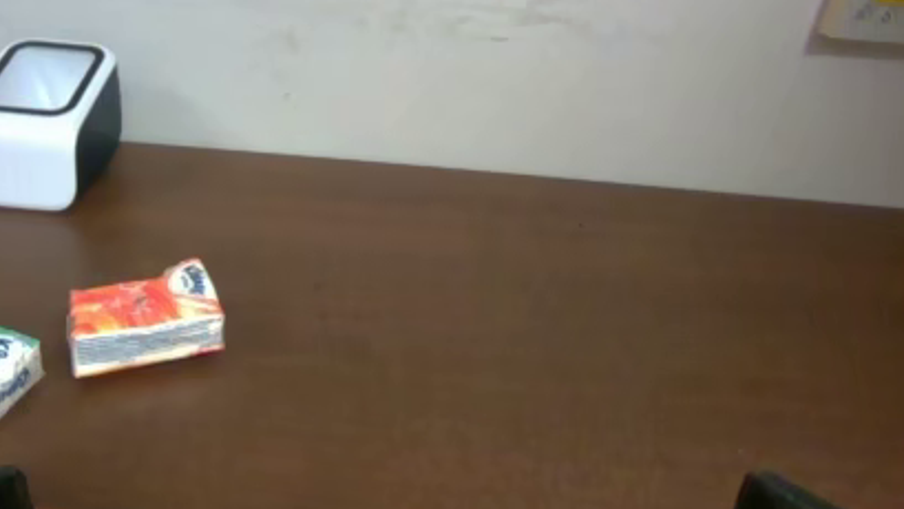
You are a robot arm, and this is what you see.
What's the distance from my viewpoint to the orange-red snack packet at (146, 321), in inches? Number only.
14.1

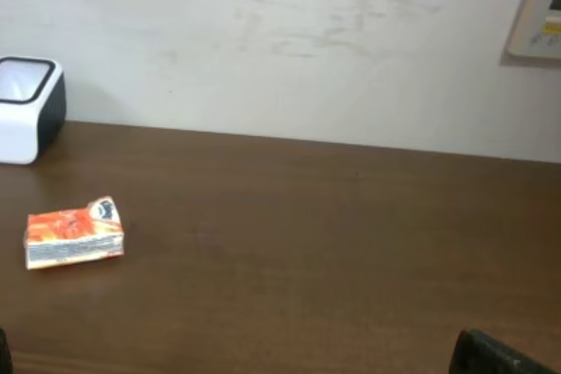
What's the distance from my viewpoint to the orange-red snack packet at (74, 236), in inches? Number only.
14.0

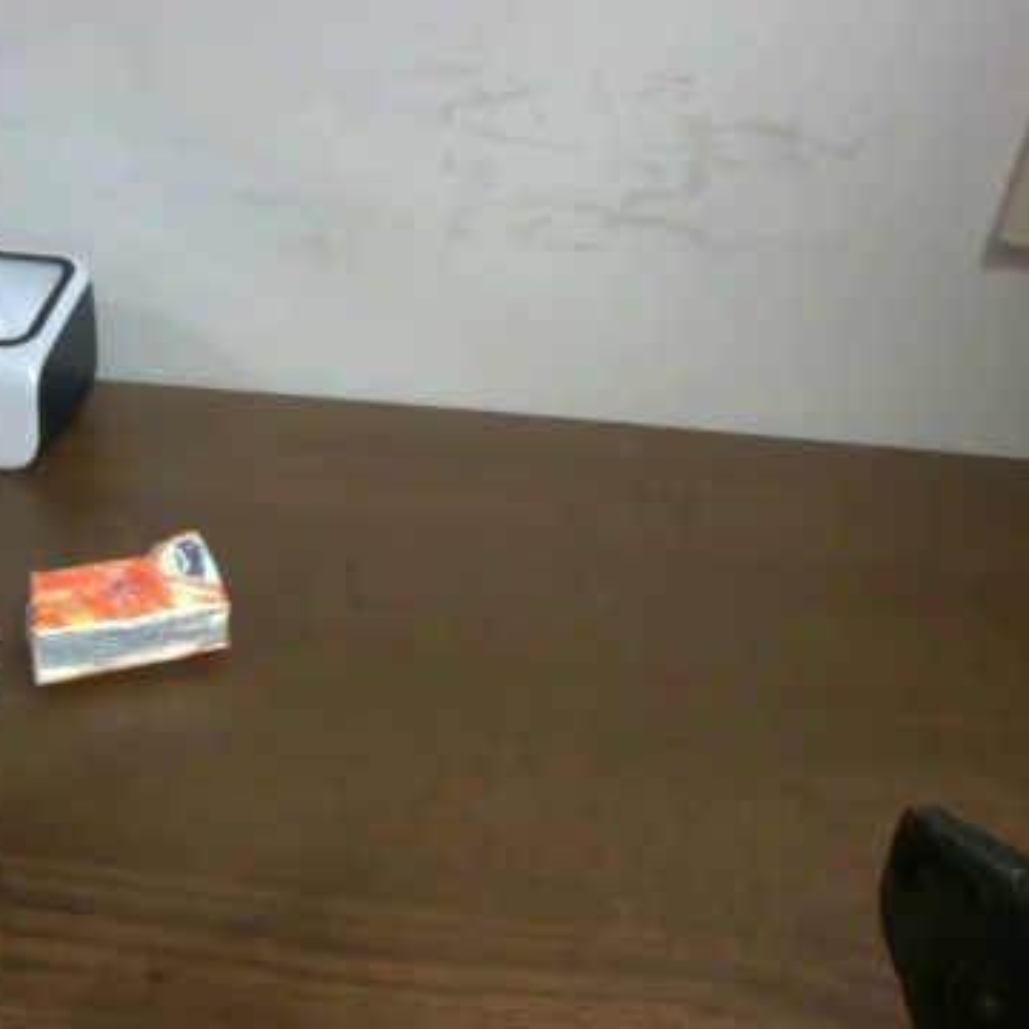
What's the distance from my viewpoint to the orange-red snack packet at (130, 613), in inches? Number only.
14.0

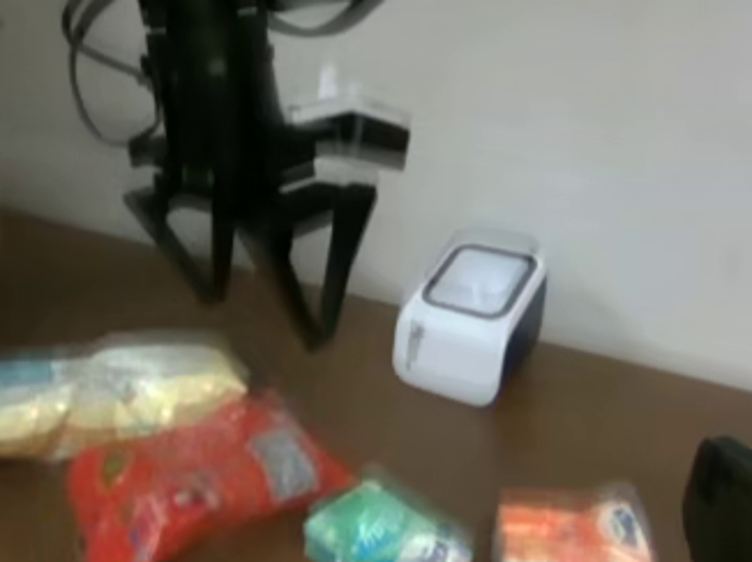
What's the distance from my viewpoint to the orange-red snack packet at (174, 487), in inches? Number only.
16.3

